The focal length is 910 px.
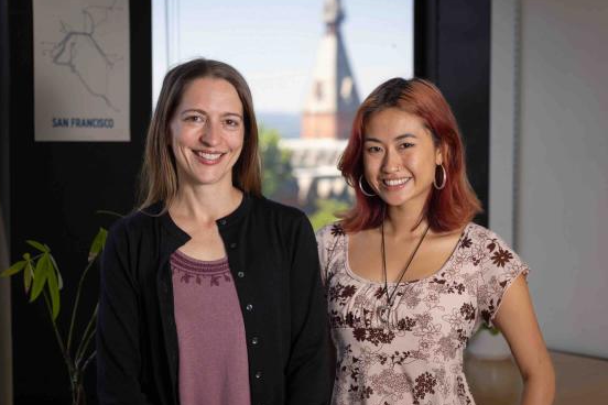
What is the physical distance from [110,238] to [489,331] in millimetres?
1683

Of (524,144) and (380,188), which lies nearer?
(380,188)

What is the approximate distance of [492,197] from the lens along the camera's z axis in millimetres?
4130

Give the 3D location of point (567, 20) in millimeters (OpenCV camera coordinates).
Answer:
(1127, -779, 3897)

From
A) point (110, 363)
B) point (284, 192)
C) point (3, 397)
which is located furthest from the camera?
point (284, 192)

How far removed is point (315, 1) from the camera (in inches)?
145

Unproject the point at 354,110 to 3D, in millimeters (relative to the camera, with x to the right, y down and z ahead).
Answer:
(215, -395, 3903)

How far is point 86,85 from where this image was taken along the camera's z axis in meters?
2.99

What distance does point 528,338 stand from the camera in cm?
193

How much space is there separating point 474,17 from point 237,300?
103 inches

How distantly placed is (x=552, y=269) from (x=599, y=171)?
0.48 metres

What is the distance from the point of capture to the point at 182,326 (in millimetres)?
1783

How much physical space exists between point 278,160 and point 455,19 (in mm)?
1069

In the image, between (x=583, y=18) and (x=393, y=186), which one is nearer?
(x=393, y=186)

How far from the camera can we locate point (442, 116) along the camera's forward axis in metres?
1.98

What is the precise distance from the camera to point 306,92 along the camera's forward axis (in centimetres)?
368

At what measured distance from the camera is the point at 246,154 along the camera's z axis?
1.96 metres

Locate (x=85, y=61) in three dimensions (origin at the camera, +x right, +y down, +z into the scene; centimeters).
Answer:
(-71, -46, 296)

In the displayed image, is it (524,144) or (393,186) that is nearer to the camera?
(393,186)

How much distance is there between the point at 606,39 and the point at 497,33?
1.64ft

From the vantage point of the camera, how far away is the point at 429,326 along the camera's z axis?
1919mm

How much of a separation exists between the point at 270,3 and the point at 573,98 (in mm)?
1369

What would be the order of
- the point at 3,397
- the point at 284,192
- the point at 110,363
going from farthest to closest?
1. the point at 284,192
2. the point at 3,397
3. the point at 110,363
